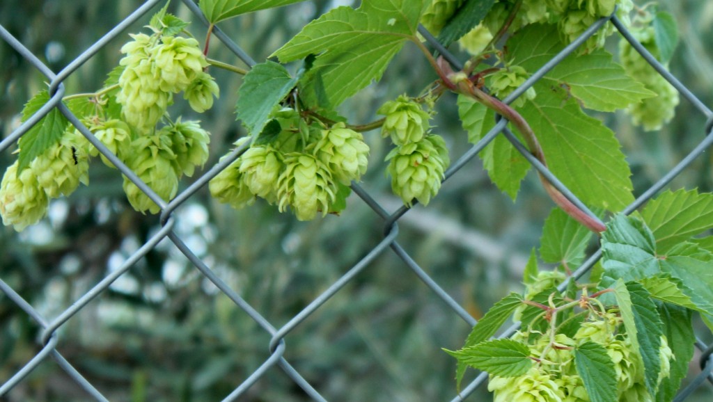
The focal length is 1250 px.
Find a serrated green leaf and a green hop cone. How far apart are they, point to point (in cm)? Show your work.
Serrated green leaf: pixel (576, 69), depth: about 45.8 cm
Green hop cone: pixel (141, 85), depth: about 39.3 cm
Gap in the image plane: about 14.8 cm
Depth gap = 45.8 - 39.3 = 6.5 cm
Straight-line distance = sqrt(gap in the image plane^2 + depth gap^2) = sqrt(14.8^2 + 6.5^2) = 16.2 cm
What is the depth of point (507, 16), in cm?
45.1
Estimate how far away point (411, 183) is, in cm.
41.3
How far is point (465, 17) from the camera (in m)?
0.437
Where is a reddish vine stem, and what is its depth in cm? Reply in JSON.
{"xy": [526, 133], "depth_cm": 45.0}
